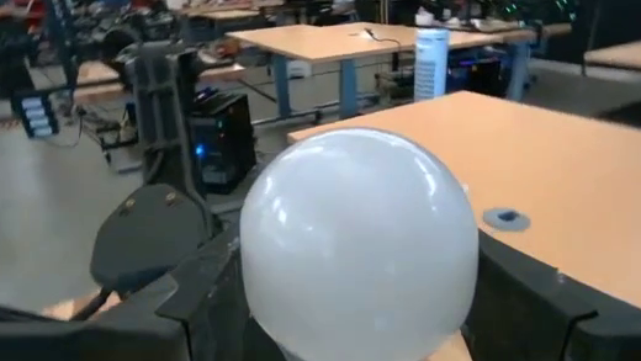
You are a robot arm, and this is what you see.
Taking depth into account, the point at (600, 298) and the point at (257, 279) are 2.4 inches apart.
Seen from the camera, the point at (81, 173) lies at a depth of 94.3 inches.
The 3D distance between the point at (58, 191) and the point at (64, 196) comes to 3.6 inches.
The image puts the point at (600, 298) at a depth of 2.5 inches.
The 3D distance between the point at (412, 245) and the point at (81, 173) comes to 108.3 inches.
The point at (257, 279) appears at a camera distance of 3.2 inches.
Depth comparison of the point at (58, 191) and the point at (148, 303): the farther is the point at (58, 191).
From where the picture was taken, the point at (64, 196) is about 85.0 inches away.
